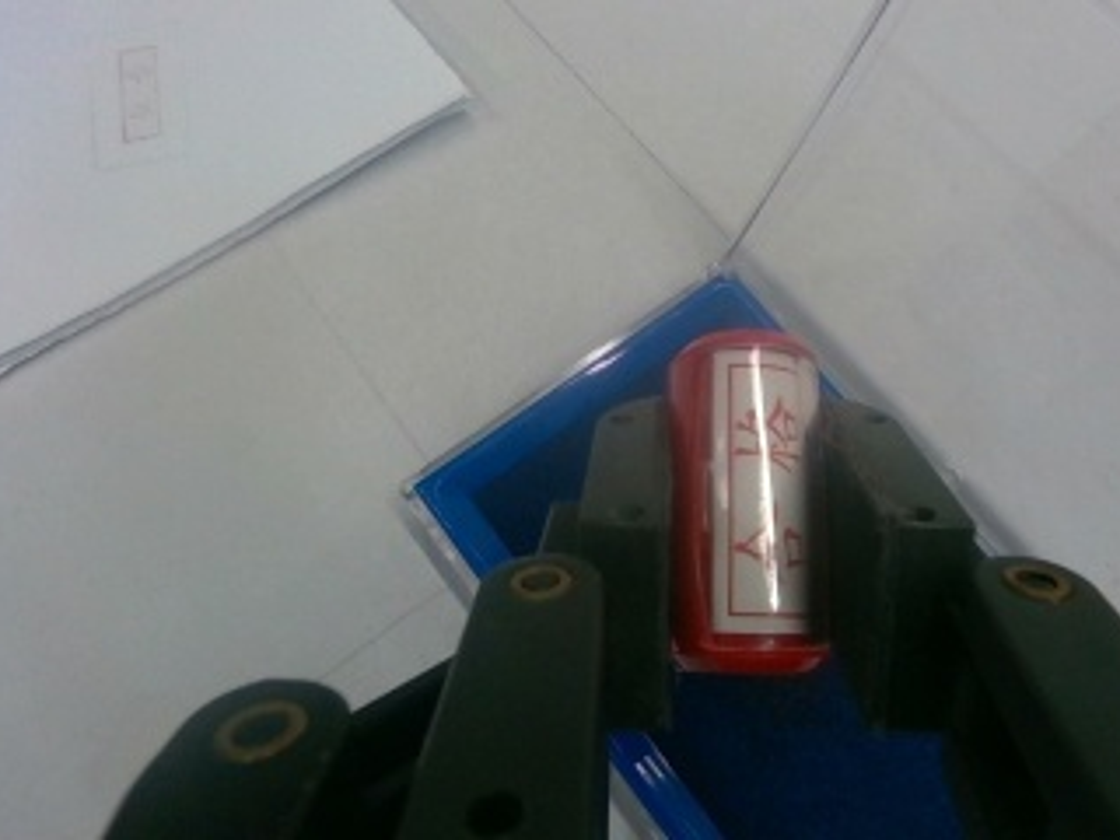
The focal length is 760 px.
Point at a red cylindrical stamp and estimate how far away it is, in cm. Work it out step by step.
Position in the image: (743, 376)
Edges: (744, 330), (749, 670)
Apparent span = √((749 − 744)² + (670 − 330)²) = 340 px
Real span ≈ 4.4 cm
Depth = focal length × real span / apparent span = 760 × 4.4 / 340 = 9.8 cm
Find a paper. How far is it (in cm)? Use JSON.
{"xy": [148, 120], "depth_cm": 19.1}
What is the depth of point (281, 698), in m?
0.061
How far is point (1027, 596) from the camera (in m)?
0.069
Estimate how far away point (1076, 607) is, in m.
0.067
